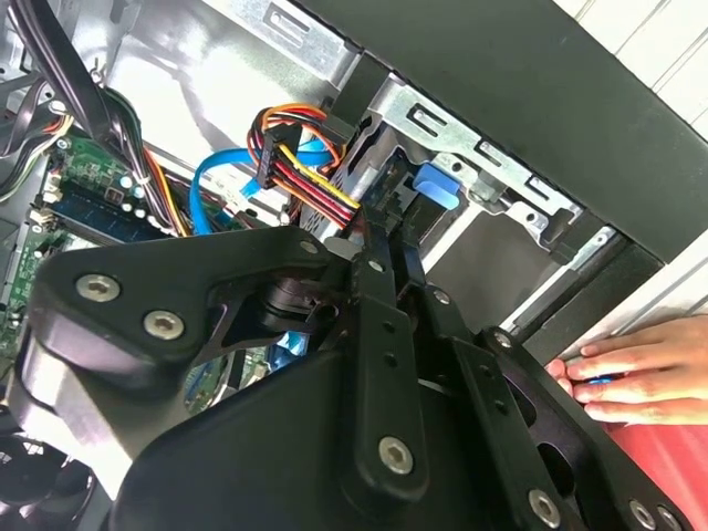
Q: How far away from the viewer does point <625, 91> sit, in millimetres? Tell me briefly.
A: Measured from the camera, point <625, 91> is 124 millimetres away.
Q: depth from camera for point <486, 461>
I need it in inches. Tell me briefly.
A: The z-distance from the camera to point <486, 461> is 3.0 inches.
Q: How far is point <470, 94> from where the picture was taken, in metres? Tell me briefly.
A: The camera is separated from point <470, 94> by 0.122 metres.
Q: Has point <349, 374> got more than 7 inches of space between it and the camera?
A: no
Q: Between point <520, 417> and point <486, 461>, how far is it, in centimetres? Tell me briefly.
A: Straight-line distance, point <486, 461> to point <520, 417>: 1.6 centimetres.
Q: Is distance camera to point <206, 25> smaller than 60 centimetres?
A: yes
